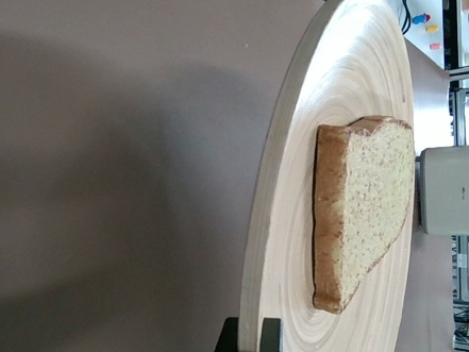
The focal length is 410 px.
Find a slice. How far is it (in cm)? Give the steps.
Pixel: (361, 210)
Edges: (361, 280), (364, 116)
Span in pixels = sqrt((364 - 361)^2 + (280 - 116)^2) = 164 px
Physical span ≈ 10.8 cm
Depth = focal length * physical span / span in pixels = 410 * 10.8 / 164 = 27.0 cm
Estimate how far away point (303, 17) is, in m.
0.55
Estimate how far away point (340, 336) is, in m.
0.29
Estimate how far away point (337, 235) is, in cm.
23.8
